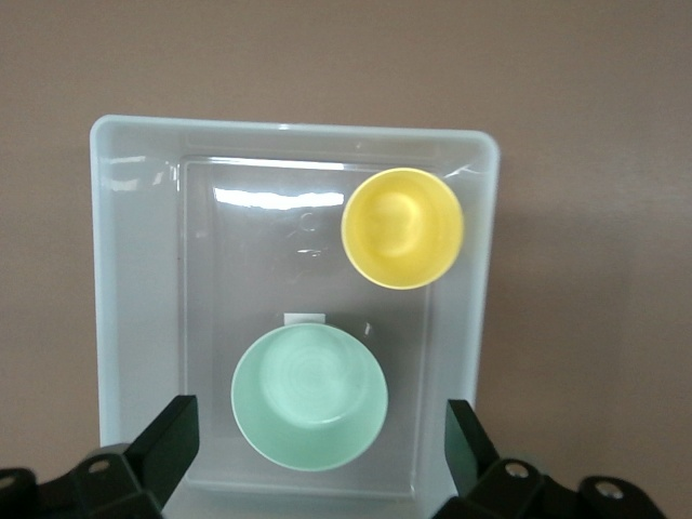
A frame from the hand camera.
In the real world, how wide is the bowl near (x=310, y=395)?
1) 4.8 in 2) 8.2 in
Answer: 1) 4.8 in
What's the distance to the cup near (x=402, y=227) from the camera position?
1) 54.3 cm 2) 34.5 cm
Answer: 2) 34.5 cm
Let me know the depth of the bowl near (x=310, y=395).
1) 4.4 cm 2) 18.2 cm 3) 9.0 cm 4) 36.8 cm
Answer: 4) 36.8 cm
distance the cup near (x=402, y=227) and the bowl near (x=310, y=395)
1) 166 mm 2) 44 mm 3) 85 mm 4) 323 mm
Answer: 1) 166 mm
